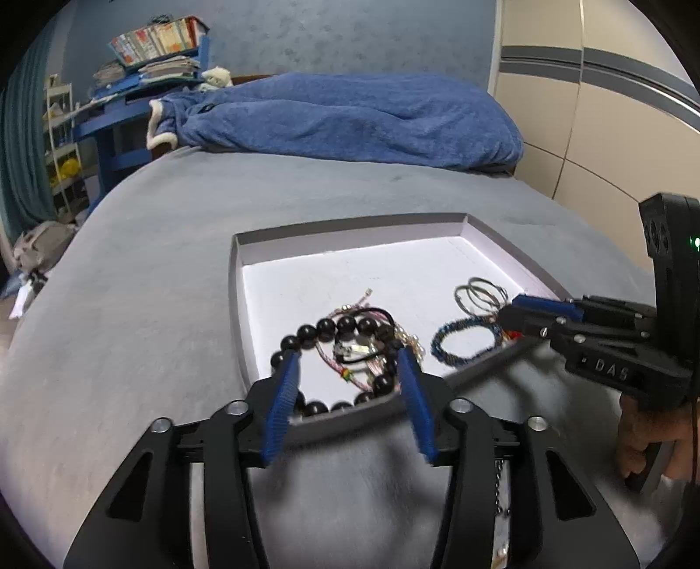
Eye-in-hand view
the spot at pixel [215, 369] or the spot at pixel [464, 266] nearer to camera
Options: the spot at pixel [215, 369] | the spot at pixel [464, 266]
the spot at pixel [215, 369]
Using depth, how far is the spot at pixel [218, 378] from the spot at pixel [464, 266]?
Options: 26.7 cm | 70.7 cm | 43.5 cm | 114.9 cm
26.7 cm
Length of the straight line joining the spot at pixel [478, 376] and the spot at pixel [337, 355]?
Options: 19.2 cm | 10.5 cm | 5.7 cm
10.5 cm
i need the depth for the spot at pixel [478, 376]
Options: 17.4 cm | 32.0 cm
17.4 cm
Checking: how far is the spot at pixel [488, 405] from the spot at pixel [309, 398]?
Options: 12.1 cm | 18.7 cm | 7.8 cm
12.1 cm
